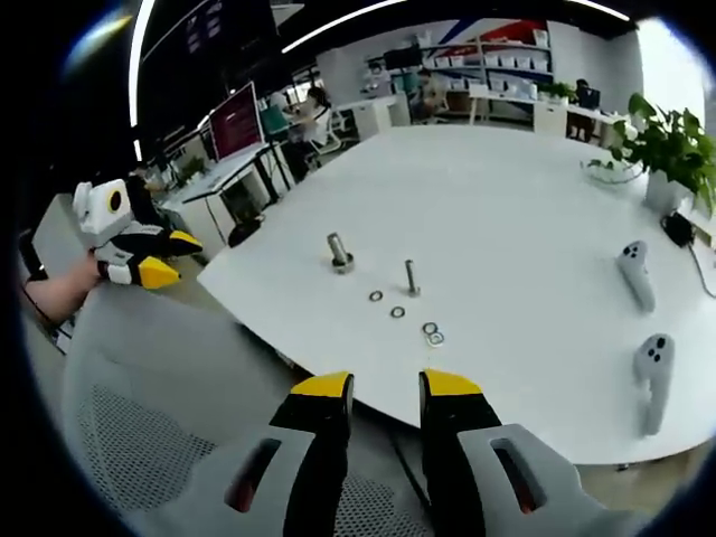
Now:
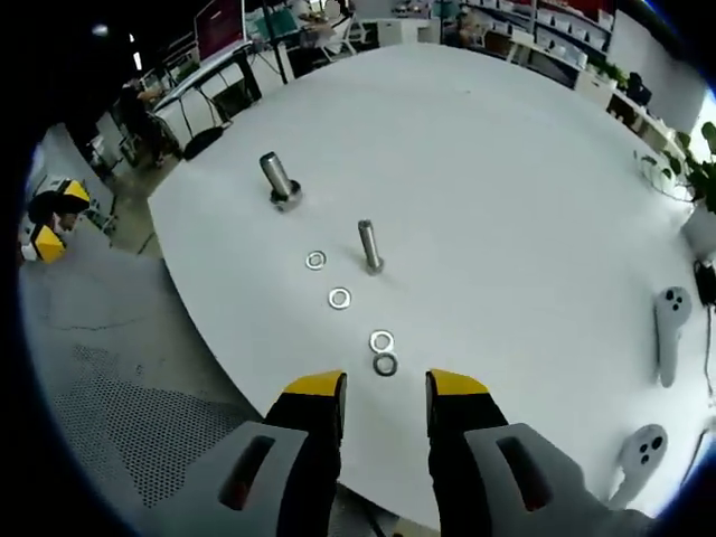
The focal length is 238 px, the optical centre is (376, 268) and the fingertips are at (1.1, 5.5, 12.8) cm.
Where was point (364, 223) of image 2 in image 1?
[408, 261]
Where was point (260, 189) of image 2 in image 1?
[319, 261]
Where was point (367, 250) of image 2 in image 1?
[411, 281]
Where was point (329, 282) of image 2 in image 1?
[388, 306]
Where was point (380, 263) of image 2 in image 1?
[418, 290]
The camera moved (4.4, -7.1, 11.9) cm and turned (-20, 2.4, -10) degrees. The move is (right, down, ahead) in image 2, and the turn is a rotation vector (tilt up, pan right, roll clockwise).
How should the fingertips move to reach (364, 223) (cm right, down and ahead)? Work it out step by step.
Match in image 1: (408, 261)
Lens distortion: small
Without the rotation = (408, 261) rotated by (20, -2.4, 10) degrees = (408, 179)
Disparity in x = 408 − 364 = 44 px
Pixels from centre = 408 − 376 = 32 px
Depth = (focal length × move right − pixels from centre × move ahead) ÷ disparity = (238 × 4.4 − 32 × 11.9) ÷ 44 = (1047.2 − 380.8) ÷ 44 = 666.4 ÷ 44 = 15.1 cm
Right of the camera = (x − centre x) × depth ÷ focal length = (364 − 376) × 15.1 ÷ 238 = -0.8 cm
Down from the camera = (y − centre y) × depth ÷ focal length = (223 − 268) × 15.1 ÷ 238 = -2.9 cm
Offset = (right, down, depth) − fingertips = (-0.8, -2.9, 15.1) − (1.1, 5.5, 12.8) = (-1.9, -8.4, 2.3) cm
Between the fingers? no
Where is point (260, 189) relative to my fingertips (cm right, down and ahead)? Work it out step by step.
Match in image 1: (319, 261)
Lens distortion: too large to triangulate
Depth ≈ 26.8 cm
Right of the camera ≈ -15.0 cm
Down from the camera ≈ -10.2 cm
Offset = (right, down, depth) − fingertips = (-15.0, -10.2, 26.8) − (1.1, 5.5, 12.8) = (-16.1, -15.7, 14.0) cm
Between the fingers? no
